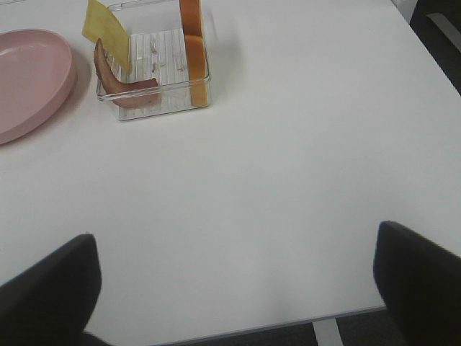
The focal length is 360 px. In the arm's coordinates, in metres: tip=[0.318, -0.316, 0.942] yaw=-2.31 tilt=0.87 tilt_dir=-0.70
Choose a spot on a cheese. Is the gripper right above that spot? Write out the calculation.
Cheese: pixel (107, 29)
Spot straight below the gripper: (235, 318)
Error right in the image: about -0.164 m
Error up in the image: about 0.349 m
Image right, in the arm's axes = (cos(yaw), sin(yaw)) = (cos(-2.31), sin(-2.31)) = (-0.674, -0.739)
Image up, in the arm's axes = (-sin(yaw), cos(yaw)) = (0.739, -0.674)
Move = error right * image right + error up * image up = -0.164 * (-0.674, -0.739) + 0.349 * (0.739, -0.674) = (0.368, -0.114) m
Goal = tip + move = (0.318, -0.316) + (0.368, -0.114) = (0.686, -0.430) m
Distance to move = sqrt(0.368^2 + (-0.114)^2) = 0.385 m
Lined up (within 0.02 m)? 0.385 >= 0.02, so no
